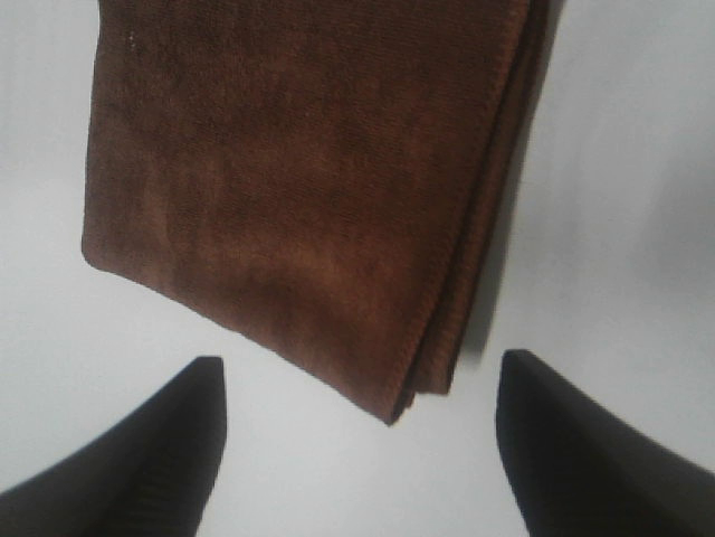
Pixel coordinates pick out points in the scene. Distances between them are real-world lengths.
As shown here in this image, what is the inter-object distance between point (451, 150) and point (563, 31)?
5.8 cm

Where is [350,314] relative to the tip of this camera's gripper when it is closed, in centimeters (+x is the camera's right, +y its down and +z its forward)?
(-0.3, -0.7, 9.0)

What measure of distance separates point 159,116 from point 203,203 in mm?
40

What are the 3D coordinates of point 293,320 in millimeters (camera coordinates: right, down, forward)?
(-26, 28, 223)

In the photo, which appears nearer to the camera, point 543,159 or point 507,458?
point 507,458

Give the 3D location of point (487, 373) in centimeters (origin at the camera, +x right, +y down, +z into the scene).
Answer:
(5.1, 4.9, 22.0)

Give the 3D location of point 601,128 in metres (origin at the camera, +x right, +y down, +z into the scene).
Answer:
(0.084, -0.042, 0.193)

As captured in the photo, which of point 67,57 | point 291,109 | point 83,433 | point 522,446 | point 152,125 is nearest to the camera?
point 522,446

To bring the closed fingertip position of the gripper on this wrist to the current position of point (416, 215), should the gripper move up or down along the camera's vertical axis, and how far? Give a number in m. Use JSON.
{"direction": "up", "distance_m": 0.043}

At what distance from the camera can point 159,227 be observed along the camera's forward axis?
244 mm

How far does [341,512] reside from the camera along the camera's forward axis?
260 mm

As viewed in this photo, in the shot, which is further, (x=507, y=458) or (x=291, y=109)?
(x=291, y=109)

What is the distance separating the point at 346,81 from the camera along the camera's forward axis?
20.0 cm

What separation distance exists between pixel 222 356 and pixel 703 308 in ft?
0.674

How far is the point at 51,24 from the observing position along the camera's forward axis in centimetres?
29.3

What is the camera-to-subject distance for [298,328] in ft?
0.728

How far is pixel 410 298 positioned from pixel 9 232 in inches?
10.38

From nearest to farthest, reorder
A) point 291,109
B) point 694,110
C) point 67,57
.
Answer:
point 694,110 < point 291,109 < point 67,57

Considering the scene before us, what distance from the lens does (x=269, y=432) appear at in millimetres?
272

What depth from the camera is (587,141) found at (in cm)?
19.6

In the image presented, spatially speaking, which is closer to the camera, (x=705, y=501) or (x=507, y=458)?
(x=705, y=501)

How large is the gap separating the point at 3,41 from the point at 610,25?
1.007ft

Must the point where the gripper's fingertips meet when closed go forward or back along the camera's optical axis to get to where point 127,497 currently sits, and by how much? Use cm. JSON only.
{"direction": "back", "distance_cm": 5.0}

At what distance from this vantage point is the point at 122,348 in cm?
30.8

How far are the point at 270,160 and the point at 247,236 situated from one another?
1.28 inches

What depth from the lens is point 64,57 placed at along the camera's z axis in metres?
0.293

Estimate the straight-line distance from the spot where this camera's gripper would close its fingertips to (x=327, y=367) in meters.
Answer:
0.097
